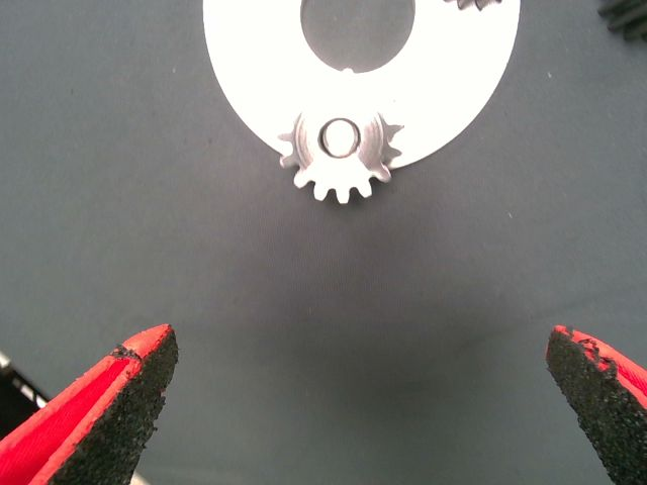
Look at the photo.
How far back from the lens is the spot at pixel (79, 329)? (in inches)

8.7 in

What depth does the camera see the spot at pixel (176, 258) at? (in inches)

8.1 in

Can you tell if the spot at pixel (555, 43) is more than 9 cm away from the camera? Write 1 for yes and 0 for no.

1

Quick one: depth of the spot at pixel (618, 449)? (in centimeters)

7.4 cm

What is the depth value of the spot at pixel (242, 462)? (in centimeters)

23.7 cm

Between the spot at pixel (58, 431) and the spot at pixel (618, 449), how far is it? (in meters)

0.101 m

